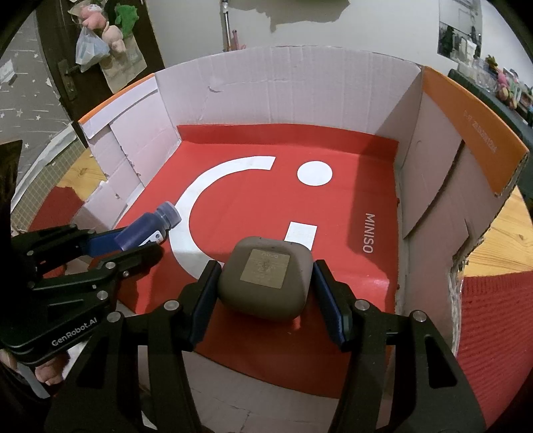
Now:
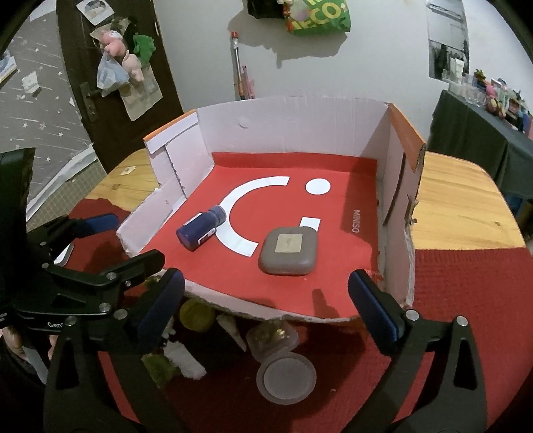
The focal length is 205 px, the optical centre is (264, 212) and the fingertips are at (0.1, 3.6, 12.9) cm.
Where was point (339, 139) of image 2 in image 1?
[347, 108]
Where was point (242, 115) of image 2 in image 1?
[214, 75]
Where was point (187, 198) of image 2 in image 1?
[145, 187]
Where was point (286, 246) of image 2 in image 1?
[260, 273]
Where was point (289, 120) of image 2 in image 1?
[275, 79]
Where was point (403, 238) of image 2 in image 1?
[446, 291]
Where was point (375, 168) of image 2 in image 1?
[395, 152]
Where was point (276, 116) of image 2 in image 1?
[256, 74]
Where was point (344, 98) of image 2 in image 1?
[358, 51]
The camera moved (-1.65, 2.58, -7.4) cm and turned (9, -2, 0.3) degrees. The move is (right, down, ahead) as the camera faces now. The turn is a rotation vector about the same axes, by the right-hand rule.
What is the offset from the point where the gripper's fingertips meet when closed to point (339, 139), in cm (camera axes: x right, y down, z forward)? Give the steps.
Same point in image 1: (347, 108)
Lens distortion: too large to triangulate
Estimated depth: about 23.8 cm
Right of the camera: about 9.6 cm
Down from the camera: about -9.3 cm
From the fingertips = (right, down, depth) - fingertips = (9.6, -9.3, 23.8) - (0.1, 3.6, 12.9) = (9.5, -12.9, 10.9) cm
Between the fingers? no
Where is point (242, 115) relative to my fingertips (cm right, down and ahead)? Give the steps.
Same point in image 1: (214, 75)
Lens distortion: too large to triangulate
Estimated depth: about 26.6 cm
Right of the camera: about -3.1 cm
Down from the camera: about -13.7 cm
From the fingertips = (right, down, depth) - fingertips = (-3.1, -13.7, 26.6) - (0.1, 3.6, 12.9) = (-3.2, -17.3, 13.7) cm
Between the fingers? no
